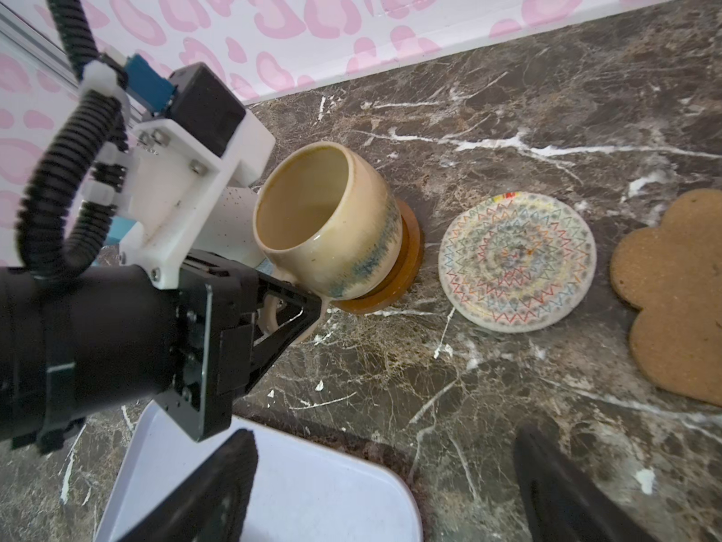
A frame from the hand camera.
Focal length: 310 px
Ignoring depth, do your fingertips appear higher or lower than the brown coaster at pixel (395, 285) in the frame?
lower

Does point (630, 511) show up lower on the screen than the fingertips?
yes

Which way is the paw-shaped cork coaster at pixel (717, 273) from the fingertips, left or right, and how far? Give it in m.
right 0.194 meters

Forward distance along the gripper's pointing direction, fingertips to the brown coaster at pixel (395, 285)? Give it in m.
0.156 meters

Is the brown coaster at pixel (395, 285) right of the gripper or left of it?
right

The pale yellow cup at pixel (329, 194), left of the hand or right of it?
left

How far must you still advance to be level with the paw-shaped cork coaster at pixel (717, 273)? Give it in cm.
9.1 centimeters

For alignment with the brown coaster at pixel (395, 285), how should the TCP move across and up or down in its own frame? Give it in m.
right 0.014 meters, down 0.035 meters

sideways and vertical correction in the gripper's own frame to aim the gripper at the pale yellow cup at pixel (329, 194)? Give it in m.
left 0.039 meters, up 0.028 meters

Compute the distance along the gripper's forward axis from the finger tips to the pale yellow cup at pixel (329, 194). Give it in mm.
183 millimeters

